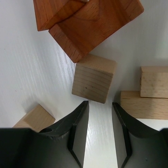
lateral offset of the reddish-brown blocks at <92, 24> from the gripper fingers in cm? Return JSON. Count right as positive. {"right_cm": -0.4}
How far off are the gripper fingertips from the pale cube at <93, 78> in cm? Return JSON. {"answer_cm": 5.0}
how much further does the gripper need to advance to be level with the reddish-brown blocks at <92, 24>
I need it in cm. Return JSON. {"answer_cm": 2.3}
